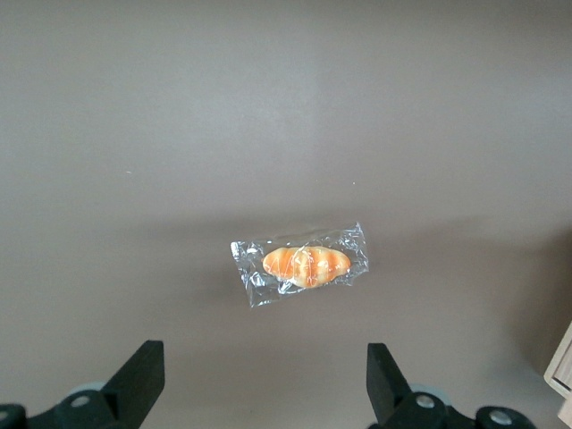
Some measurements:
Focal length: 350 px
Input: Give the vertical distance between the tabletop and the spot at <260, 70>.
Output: 0.0 cm
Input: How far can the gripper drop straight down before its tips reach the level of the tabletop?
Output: 37.0 cm
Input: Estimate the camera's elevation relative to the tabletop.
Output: 52.0 cm
